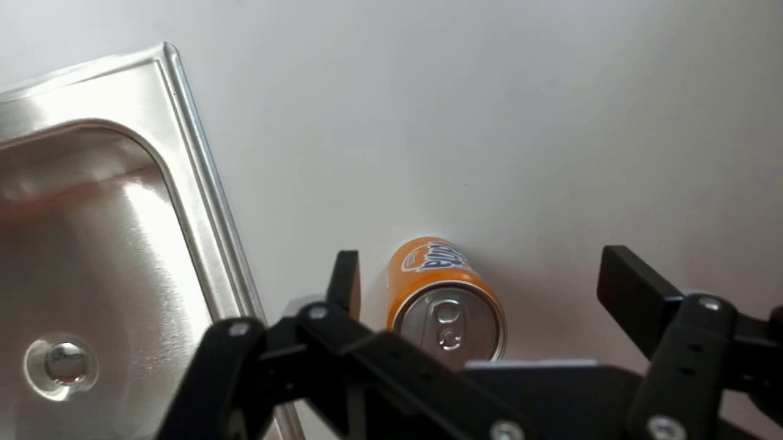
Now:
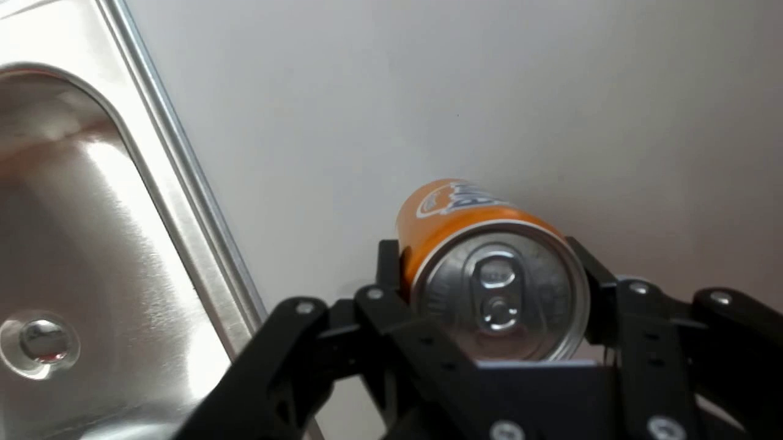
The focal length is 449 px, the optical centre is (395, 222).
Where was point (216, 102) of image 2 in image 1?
[252, 160]
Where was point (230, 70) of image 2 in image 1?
[266, 133]
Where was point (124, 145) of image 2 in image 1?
[166, 189]
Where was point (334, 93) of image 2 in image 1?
[356, 159]
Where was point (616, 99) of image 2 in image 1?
[609, 180]
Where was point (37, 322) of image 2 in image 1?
[62, 345]
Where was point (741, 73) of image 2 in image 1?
[723, 165]
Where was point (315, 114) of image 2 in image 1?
[337, 176]
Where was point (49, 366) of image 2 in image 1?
[68, 389]
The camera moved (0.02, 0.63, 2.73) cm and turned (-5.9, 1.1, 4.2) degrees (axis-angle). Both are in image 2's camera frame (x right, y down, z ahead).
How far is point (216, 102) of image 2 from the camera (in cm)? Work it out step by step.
Match in image 1: (252, 160)
Lens distortion: small
Without the rotation = (252, 160) rotated by (5.9, -1.1, -4.2) degrees = (234, 123)
Parallax in y = 123 - 102 = 21 px
Pixels from centre = 123 - 222 = -99 px
Depth = (focal length * move down - pixels from centre * move ahead) / parallax = (449 * 0.63 - (-99) * 2.73) / 21 = (282.87 - (-270.27)) / 21 = 553.14 / 21 = 26.3 cm
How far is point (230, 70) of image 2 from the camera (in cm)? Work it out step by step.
Match in image 1: (266, 133)
Lens distortion: small
Without the rotation = (266, 133) rotated by (5.9, -1.1, -4.2) degrees = (245, 94)
Parallax in y = 94 - 70 = 24 px
Pixels from centre = 94 - 222 = -128 px
Depth = (focal length * move down - pixels from centre * move ahead) / parallax = (449 * 0.63 - (-128) * 2.73) / 24 = (282.87 - (-349.44)) / 24 = 632.31 / 24 = 26.3 cm
